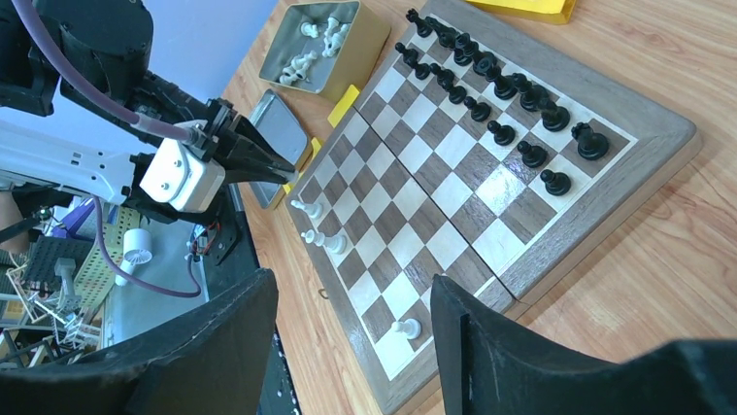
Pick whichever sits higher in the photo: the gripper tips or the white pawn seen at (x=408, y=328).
the gripper tips
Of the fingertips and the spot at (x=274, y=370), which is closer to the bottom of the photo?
the spot at (x=274, y=370)
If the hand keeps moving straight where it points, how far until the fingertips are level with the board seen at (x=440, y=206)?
15.3 cm
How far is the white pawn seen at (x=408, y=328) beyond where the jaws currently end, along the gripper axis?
6.9 cm
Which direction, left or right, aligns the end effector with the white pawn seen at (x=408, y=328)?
right
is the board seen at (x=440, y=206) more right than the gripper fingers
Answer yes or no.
yes
